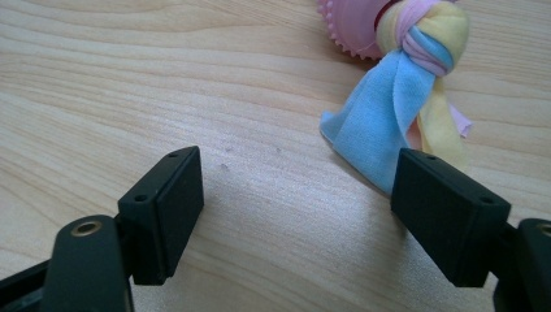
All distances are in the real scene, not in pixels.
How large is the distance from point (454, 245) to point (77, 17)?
19.9 centimetres

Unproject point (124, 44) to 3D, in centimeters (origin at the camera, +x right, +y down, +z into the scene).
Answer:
(-7.7, -5.7, 14.3)

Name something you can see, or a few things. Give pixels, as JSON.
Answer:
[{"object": "rope toy", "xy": [404, 72]}]

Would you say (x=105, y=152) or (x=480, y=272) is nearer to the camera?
(x=480, y=272)

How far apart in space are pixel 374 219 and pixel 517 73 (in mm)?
108

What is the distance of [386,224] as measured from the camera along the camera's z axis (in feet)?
0.327

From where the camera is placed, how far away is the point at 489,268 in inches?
2.44

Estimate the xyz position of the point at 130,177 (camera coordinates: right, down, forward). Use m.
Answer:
(-0.055, 0.008, 0.108)

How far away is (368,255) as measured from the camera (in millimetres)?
95

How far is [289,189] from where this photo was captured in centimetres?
10.6

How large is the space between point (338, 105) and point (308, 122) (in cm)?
1.6

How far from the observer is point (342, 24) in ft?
0.371

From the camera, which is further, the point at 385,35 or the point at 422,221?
the point at 385,35

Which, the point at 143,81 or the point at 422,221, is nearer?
the point at 422,221

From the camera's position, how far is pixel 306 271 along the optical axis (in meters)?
0.092

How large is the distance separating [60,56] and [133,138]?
0.068 m

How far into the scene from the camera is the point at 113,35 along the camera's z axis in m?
0.147

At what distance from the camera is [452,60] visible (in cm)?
9.2
